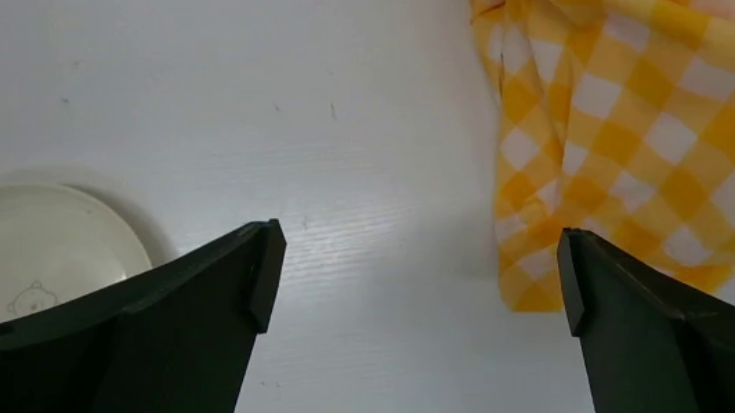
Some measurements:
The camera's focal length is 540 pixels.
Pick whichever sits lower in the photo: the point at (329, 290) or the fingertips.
The point at (329, 290)
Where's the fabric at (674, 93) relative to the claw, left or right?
right
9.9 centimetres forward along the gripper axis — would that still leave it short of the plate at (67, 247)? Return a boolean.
True
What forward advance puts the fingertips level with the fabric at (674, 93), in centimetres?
13.5
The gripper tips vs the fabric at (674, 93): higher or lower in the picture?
Lower
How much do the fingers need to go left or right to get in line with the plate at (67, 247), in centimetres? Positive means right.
-28.5
